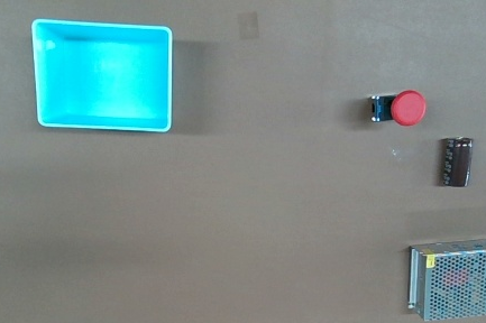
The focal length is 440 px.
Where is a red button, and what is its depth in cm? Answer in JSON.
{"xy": [407, 108], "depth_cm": 48.1}
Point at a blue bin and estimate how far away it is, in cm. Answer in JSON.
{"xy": [103, 74], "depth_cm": 52.8}
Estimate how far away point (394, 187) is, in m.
0.586
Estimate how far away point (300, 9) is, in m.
0.519
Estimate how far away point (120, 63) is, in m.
0.526
